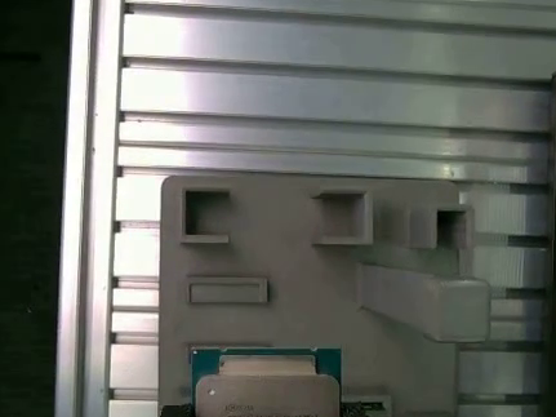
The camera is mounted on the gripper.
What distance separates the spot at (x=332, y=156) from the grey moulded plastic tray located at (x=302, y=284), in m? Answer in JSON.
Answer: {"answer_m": 0.096}
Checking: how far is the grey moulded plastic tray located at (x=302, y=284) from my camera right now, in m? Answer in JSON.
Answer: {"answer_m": 0.370}
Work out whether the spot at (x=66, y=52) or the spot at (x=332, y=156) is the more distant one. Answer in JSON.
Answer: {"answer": "spot at (x=66, y=52)"}
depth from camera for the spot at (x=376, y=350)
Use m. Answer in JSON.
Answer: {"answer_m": 0.375}
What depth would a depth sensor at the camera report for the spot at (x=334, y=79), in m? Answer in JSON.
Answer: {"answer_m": 0.388}
